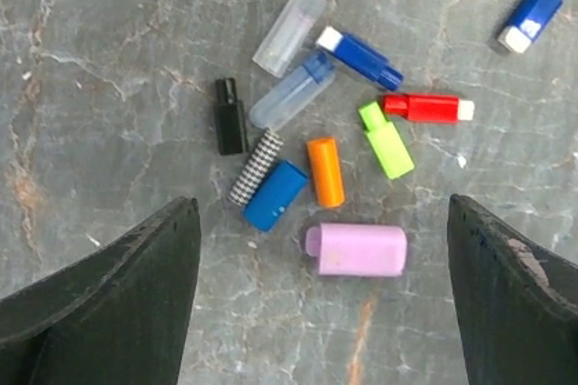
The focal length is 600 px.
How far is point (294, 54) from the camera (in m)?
0.26
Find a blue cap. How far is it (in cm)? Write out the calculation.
Location: (284, 182)
Endpoints: (252, 223), (297, 167)
Span in pixels = √((297 - 252)² + (223 - 167)²) = 72 px
Actual span ≈ 3.2 cm
Distance = focal length · actual span / span in pixels = 600 · 3.2 / 72 = 26.7 cm
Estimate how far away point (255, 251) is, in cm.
28.1
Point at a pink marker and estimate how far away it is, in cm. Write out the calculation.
Location: (357, 250)
Endpoints: (305, 248), (405, 252)
Span in pixels = √((405 - 305)² + (252 - 248)²) = 100 px
Actual span ≈ 4.6 cm
Distance = focal length · actual span / span in pixels = 600 · 4.6 / 100 = 27.6 cm
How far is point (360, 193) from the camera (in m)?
0.28
